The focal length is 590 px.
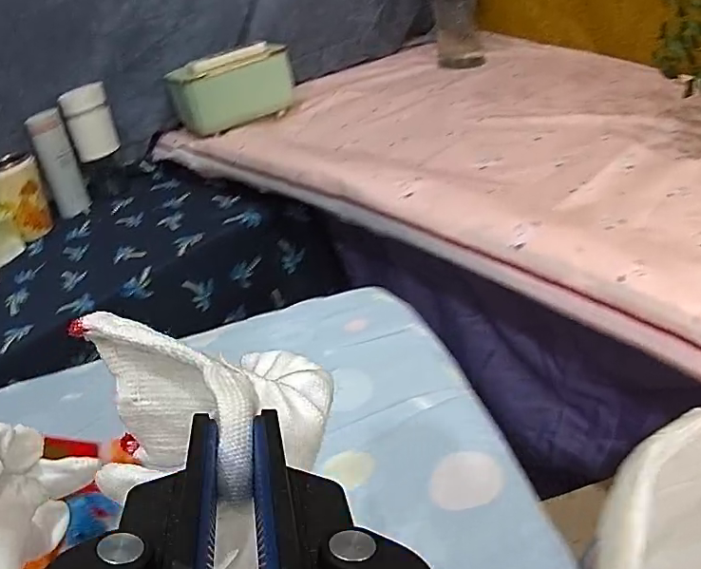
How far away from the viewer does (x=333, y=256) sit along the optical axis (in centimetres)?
92.8

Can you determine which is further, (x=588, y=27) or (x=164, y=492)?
(x=588, y=27)

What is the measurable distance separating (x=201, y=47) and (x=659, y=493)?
1.003 metres

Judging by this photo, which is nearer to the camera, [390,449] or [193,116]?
[390,449]

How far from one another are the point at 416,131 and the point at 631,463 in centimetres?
58.6

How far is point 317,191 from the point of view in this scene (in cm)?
70.3

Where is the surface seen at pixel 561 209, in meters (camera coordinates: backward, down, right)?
(-0.553, -0.072, 0.211)

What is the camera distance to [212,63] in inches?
34.68

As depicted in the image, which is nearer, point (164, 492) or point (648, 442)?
point (164, 492)

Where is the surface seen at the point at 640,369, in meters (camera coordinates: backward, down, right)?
(-0.621, 0.095, 0.341)

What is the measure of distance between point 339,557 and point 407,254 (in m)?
0.771

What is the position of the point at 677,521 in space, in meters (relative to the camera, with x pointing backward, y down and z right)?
(-0.372, 0.174, 0.258)

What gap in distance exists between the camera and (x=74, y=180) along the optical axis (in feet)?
3.056

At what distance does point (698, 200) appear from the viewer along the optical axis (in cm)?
53.4

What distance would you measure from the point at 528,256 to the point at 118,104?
0.792 meters

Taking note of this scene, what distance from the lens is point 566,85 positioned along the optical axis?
90.6cm

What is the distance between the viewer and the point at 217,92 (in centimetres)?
88.9

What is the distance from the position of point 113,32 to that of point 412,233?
680 millimetres

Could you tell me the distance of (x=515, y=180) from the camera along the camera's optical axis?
0.629 m

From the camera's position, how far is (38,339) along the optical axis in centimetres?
62.8

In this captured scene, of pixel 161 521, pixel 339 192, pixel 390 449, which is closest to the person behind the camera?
pixel 161 521

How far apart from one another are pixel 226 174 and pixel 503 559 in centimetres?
69.8

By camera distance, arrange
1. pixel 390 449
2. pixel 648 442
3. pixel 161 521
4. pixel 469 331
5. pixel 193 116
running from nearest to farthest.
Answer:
pixel 161 521 < pixel 648 442 < pixel 390 449 < pixel 469 331 < pixel 193 116
